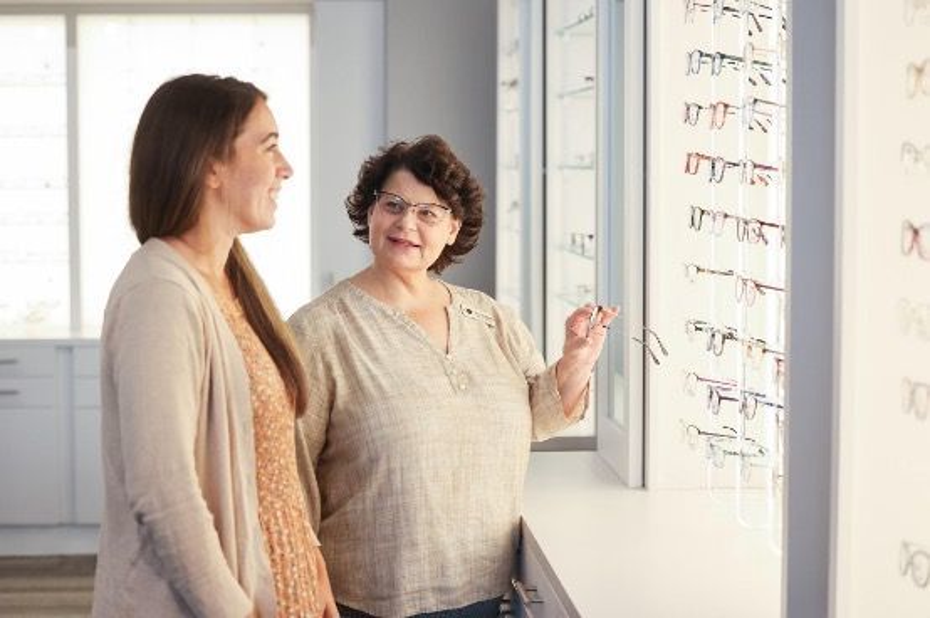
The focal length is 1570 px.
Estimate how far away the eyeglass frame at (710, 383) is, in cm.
306.4
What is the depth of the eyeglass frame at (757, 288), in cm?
259.2
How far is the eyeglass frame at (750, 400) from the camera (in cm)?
271.5
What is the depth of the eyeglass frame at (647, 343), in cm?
308.4
